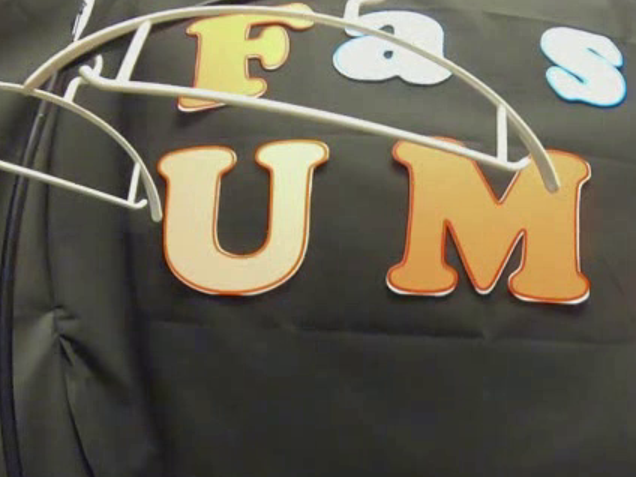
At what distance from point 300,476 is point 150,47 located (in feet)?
3.527

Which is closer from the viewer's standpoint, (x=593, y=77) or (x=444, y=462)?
(x=444, y=462)

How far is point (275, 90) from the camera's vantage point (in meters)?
0.883

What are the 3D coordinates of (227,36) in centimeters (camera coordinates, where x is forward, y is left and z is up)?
(94.5, 19.8, 50.4)

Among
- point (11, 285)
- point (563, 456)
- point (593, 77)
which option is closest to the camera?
point (11, 285)

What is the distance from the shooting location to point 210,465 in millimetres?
788

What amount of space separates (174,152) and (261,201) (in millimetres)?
224

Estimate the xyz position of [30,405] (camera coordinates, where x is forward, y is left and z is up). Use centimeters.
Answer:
(71.7, 53.8, -30.8)

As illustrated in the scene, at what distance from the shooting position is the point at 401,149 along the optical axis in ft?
2.684

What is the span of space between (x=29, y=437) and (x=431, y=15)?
1212 millimetres

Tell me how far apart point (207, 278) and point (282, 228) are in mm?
167

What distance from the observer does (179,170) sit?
2.889 ft

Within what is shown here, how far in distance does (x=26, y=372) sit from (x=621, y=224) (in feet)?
3.723

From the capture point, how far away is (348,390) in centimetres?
76.6

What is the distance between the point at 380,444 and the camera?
734 millimetres

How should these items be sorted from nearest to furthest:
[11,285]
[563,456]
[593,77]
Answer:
[11,285], [563,456], [593,77]

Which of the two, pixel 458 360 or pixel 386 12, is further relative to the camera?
pixel 386 12

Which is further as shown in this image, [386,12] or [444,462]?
[386,12]

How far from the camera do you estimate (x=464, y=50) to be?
2.880 feet

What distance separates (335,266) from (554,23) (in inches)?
30.89

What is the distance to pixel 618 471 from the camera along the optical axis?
0.634m

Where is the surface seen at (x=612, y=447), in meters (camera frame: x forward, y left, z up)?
(0.653, -0.525, -0.394)

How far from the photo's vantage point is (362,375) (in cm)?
76.7
